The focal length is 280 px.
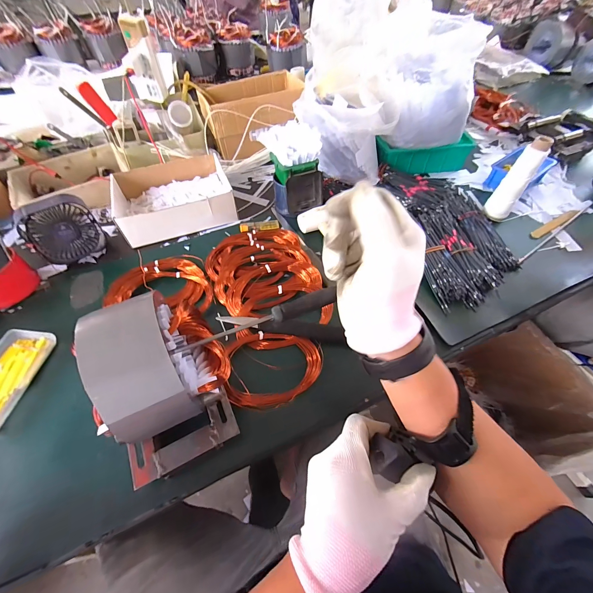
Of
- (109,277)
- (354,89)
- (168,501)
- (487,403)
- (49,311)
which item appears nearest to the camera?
(168,501)

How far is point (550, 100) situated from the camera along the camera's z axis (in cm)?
126.9

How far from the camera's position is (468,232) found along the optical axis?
588mm

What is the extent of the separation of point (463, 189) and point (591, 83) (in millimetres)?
1206

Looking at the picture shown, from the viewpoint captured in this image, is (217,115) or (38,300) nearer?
(38,300)

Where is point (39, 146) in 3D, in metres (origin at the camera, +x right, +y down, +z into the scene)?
(-0.669, -0.391, 0.734)

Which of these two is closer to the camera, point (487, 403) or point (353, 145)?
point (353, 145)

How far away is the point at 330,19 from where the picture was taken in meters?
0.700

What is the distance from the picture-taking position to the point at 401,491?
232 mm

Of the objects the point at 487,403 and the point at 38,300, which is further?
the point at 487,403

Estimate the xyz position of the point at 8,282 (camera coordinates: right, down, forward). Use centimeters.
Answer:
(-52.4, -2.5, 51.3)

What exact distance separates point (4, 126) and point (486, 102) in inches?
62.95

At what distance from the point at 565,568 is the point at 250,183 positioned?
2.651ft

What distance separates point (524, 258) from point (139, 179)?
86.0 cm

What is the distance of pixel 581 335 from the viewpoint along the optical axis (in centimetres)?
79.8

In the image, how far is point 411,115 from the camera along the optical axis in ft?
2.108

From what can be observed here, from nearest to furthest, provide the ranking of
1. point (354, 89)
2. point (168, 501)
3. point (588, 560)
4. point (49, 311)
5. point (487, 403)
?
point (588, 560) → point (168, 501) → point (49, 311) → point (354, 89) → point (487, 403)

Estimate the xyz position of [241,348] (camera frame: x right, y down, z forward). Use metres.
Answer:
(-0.091, 0.086, 0.463)

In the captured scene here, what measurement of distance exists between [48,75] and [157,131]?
0.353 meters

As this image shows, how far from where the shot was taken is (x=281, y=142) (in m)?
0.589

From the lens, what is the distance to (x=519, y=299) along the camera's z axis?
517 mm

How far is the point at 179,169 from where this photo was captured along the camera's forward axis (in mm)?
686

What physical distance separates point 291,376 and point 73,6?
5.701ft
